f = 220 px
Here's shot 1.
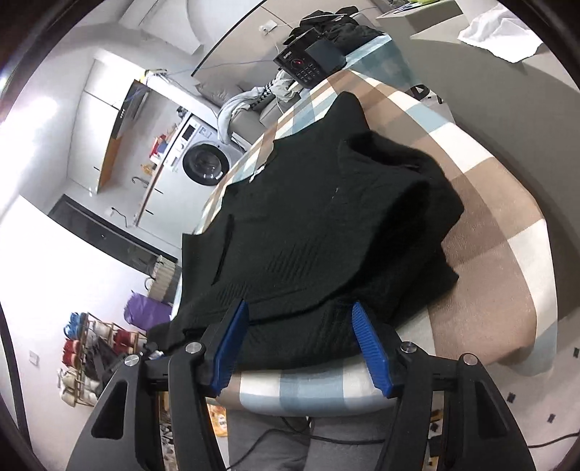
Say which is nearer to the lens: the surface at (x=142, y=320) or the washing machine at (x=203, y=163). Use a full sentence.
Between the surface at (x=142, y=320) and the washing machine at (x=203, y=163), the one more in the foreground is the surface at (x=142, y=320).
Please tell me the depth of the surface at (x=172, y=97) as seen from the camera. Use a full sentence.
From the viewpoint of this photo, the surface at (x=172, y=97) is 4.8 feet away.
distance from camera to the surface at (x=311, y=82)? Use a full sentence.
The surface at (x=311, y=82) is at a depth of 2.7 feet.
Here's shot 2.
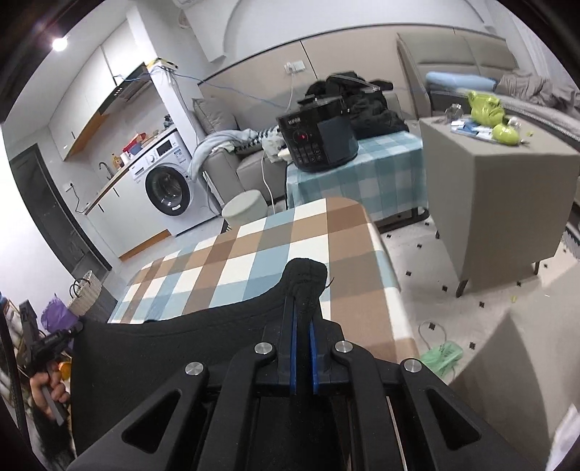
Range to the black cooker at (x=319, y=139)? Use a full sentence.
By my estimate, the black cooker at (x=319, y=139) is 2.4 feet from the camera.
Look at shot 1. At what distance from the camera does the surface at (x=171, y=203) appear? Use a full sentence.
The surface at (x=171, y=203) is at a depth of 7.9 feet.
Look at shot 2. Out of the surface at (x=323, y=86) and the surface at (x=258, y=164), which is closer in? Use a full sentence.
Of the surface at (x=258, y=164) and the surface at (x=323, y=86), the one nearer the lens is the surface at (x=258, y=164).
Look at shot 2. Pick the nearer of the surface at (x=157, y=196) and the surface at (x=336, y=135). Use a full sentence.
From the camera's viewpoint, the closer of the surface at (x=157, y=196) and the surface at (x=336, y=135) is the surface at (x=336, y=135).
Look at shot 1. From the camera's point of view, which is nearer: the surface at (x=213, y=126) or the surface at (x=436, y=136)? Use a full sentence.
In the comparison between the surface at (x=213, y=126) and the surface at (x=436, y=136), the closer to the camera is the surface at (x=436, y=136).
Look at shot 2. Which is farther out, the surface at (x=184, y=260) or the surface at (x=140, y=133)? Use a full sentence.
Of the surface at (x=184, y=260) and the surface at (x=140, y=133), the one with the larger depth is the surface at (x=140, y=133).
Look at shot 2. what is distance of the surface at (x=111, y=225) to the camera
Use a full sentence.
The image puts the surface at (x=111, y=225) at a depth of 6.6 feet.
